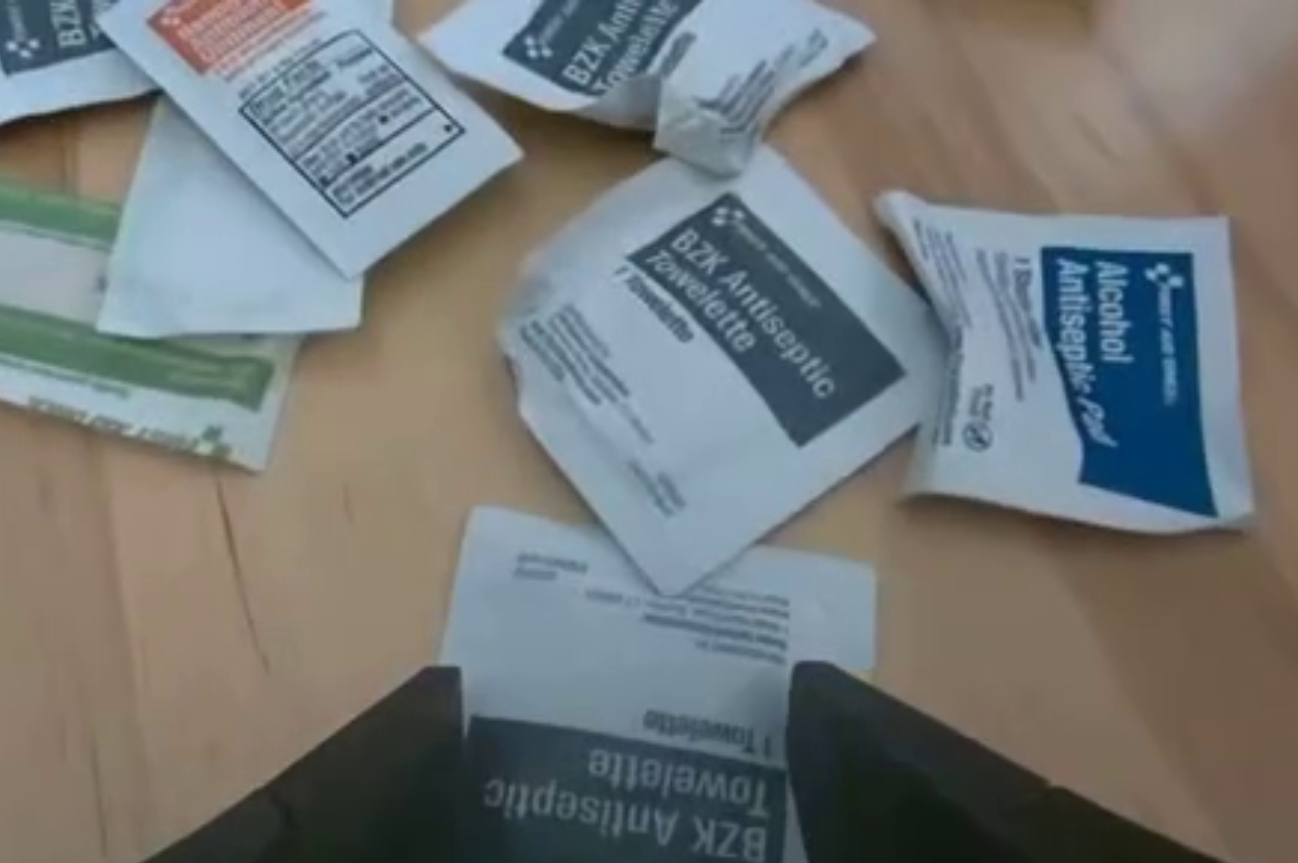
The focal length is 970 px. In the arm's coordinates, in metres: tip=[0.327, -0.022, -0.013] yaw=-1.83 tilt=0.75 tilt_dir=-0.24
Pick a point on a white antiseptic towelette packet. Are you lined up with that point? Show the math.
White antiseptic towelette packet: pixel (659, 781)
Going straight down, the gripper lands at: (634, 707)
Error right in the picture ≈ 0.002 m
Error up in the picture ≈ -0.009 m
Picture right, in the arm's axes = (cos(yaw), sin(yaw)) = (cos(-1.83), sin(-1.83)) = (-0.256, -0.967)
Picture up, in the arm's axes = (-sin(yaw), cos(yaw)) = (0.967, -0.256)
Move = error right × picture right + error up × picture up = 0.002 × (-0.256, -0.967) + (-0.009) × (0.967, -0.256) = (-0.009, 0.000) m
New position = tip + move = (0.327, -0.022) + (-0.009, 0.000) = (0.318, -0.022) m
Length of the move = √((-0.009)² + 0.000²) = 0.009 m
Lined up (within 0.02 m)? 0.009 < 0.02, so yes
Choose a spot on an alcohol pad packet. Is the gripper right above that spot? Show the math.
Alcohol pad packet: pixel (1094, 355)
Going straight down, the gripper lands at: (634, 707)
Error right in the picture ≈ 0.062 m
Error up in the picture ≈ 0.046 m
Picture right, in the arm's axes = (cos(yaw), sin(yaw)) = (cos(-1.83), sin(-1.83)) = (-0.256, -0.967)
Picture up, in the arm's axes = (-sin(yaw), cos(yaw)) = (0.967, -0.256)
Move = error right × picture right + error up × picture up = 0.062 × (-0.256, -0.967) + 0.046 × (0.967, -0.256) = (0.029, -0.072) m
New position = tip + move = (0.327, -0.022) + (0.029, -0.072) = (0.356, -0.094) m
Length of the move = √(0.029² + (-0.072)²) = 0.078 m
Lined up (within 0.02 m)? 0.078 ≥ 0.02, so no
